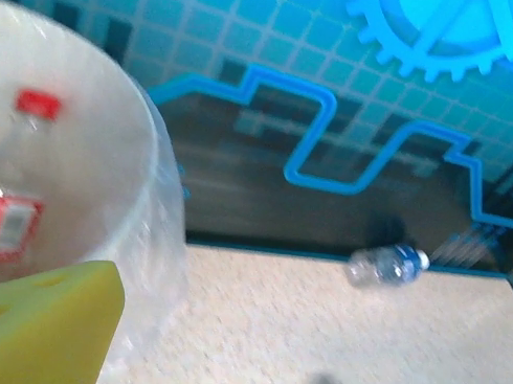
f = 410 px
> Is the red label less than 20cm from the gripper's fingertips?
No.
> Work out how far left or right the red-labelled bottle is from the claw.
27cm left.
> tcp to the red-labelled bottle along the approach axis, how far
23cm.
